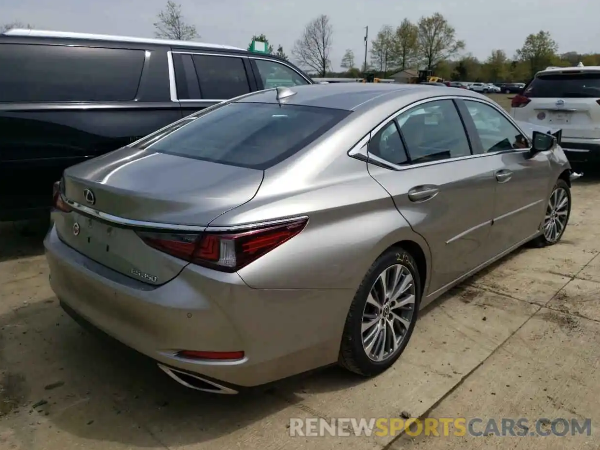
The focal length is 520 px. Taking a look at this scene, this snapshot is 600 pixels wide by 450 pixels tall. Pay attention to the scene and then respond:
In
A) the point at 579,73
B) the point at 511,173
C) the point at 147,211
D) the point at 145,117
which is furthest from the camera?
the point at 579,73

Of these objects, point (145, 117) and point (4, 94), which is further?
point (145, 117)

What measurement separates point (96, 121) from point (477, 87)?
6650 centimetres

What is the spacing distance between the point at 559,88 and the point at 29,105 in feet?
24.2

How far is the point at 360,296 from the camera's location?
2.59 m

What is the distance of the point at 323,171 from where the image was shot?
253 centimetres

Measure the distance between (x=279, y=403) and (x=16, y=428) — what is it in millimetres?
1226

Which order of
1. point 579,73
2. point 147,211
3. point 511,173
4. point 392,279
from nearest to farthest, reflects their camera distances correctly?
point 147,211 < point 392,279 < point 511,173 < point 579,73

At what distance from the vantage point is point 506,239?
4.17 meters

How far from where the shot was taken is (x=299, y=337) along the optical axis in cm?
237

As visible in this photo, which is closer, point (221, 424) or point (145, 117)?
point (221, 424)

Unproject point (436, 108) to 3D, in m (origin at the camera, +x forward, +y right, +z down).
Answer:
(3.46, 0.90, -0.77)

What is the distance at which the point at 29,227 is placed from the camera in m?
5.42

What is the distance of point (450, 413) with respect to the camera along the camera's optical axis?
2.62m

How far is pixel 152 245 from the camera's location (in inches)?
87.2

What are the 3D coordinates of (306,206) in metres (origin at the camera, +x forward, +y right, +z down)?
(2.36, 0.03, -0.08)

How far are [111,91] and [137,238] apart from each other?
2930 millimetres

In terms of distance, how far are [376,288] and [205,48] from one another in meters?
3.76

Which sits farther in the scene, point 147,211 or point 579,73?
point 579,73

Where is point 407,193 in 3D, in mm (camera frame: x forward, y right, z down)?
(2884, 590, -175)

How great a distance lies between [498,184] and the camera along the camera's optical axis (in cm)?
379

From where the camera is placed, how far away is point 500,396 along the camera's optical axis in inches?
109

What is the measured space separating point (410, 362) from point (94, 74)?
11.9 feet
